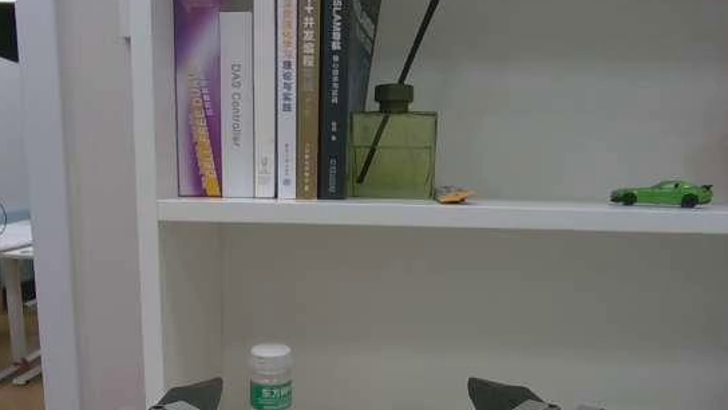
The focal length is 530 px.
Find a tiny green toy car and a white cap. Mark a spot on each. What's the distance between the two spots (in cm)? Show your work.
Tiny green toy car: at (681, 193), depth ≈ 48.8 cm
White cap: at (270, 359), depth ≈ 49.7 cm
Offset across the image ≈ 41.3 cm
Depth offset = 49.7 - 48.8 = 0.9 cm
Distance = √(offset across the image² + depth offset²) = √(41.3² + 0.9²) = 41.3 cm
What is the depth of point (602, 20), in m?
0.635
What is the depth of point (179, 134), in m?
0.505
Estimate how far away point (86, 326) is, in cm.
74.6
